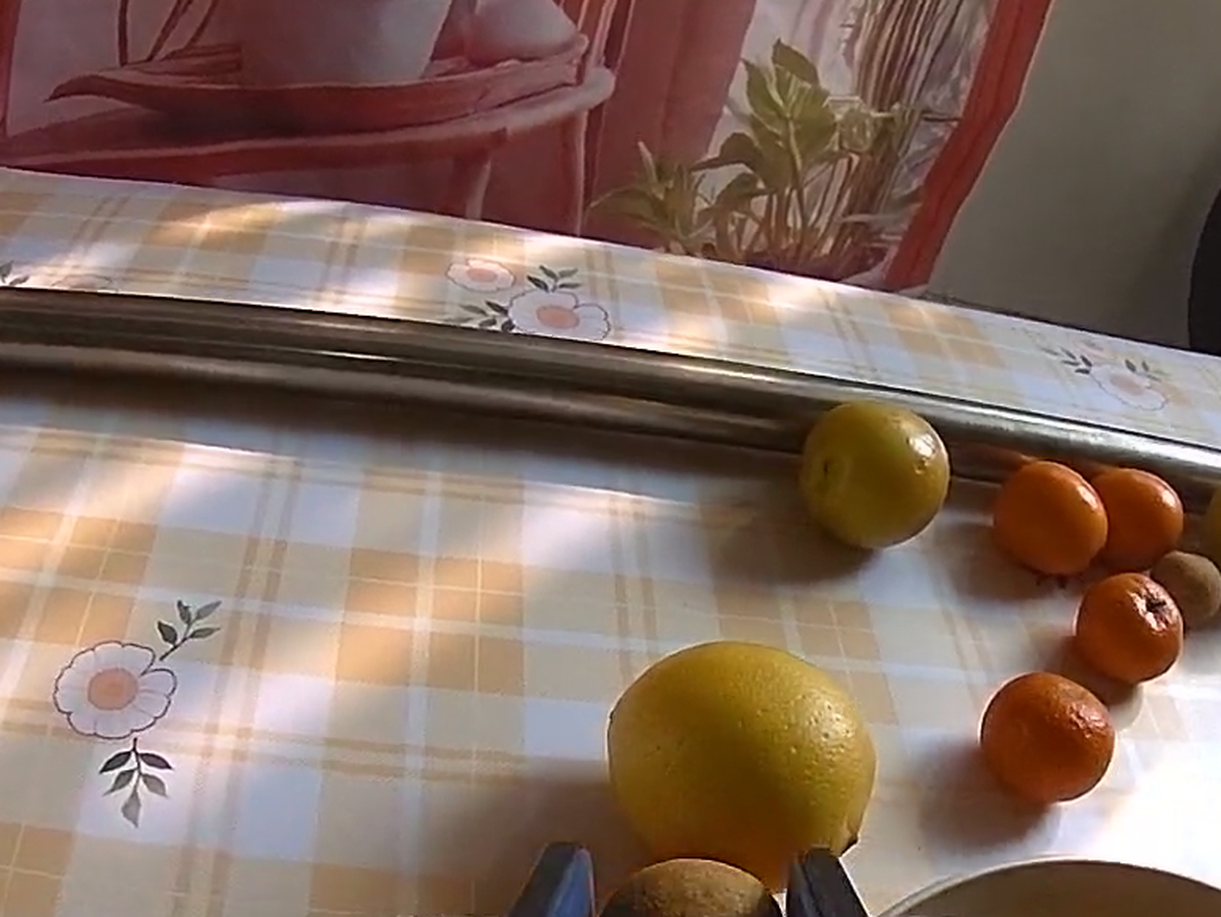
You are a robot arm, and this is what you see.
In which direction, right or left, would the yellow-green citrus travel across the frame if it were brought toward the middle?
left
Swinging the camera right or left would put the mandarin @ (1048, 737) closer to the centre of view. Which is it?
right
